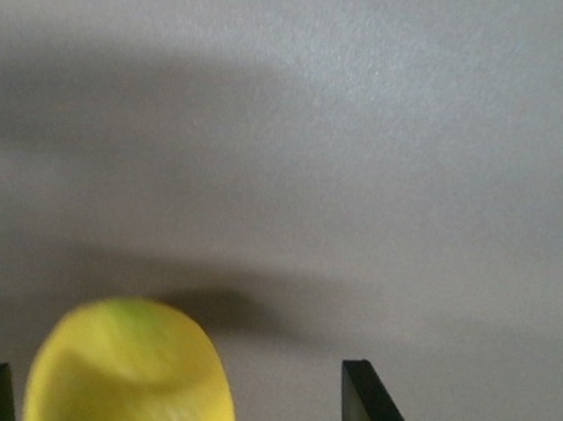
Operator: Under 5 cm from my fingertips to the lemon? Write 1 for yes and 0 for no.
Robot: 1
